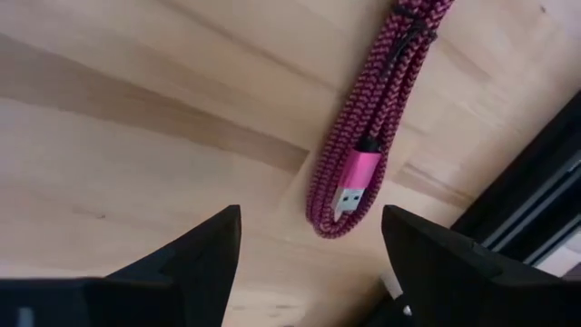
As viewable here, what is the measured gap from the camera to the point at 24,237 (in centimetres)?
12.0

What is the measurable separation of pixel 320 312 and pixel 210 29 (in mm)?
188

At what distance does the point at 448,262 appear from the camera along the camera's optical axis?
70mm

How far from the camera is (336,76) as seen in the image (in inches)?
4.72

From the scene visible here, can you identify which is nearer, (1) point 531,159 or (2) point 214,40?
(2) point 214,40

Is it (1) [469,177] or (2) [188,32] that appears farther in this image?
(1) [469,177]

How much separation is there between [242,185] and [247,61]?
55 mm

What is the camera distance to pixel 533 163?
0.17 metres

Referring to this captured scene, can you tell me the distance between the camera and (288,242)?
6.34 inches

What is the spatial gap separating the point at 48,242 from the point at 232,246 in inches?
3.59

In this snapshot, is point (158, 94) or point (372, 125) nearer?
point (158, 94)

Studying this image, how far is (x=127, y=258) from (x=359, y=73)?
0.444 ft

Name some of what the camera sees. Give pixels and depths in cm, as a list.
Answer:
- dark frame rail (535,195): 17.2 cm

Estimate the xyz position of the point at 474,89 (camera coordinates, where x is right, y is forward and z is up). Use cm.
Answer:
(9.1, 14.2, 3.7)

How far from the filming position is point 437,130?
14.9 centimetres

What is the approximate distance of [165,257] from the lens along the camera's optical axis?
6.5 cm

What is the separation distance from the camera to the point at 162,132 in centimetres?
11.3

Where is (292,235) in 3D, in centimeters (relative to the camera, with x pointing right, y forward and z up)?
(0.3, 15.9, -3.8)
